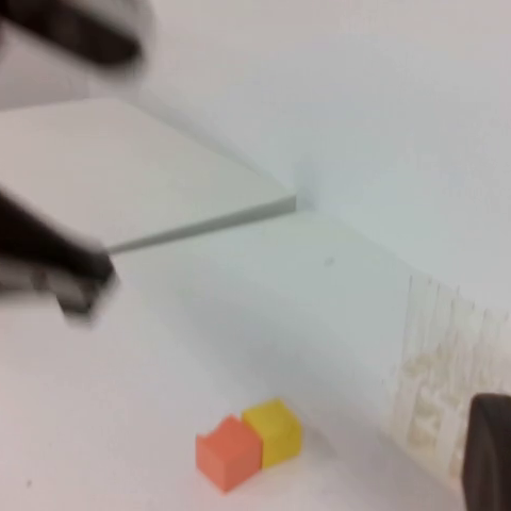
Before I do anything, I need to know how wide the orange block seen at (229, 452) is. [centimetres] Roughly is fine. 5 centimetres
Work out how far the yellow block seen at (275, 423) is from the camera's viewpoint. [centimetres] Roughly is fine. 49 centimetres
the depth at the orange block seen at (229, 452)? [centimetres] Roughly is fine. 47 centimetres
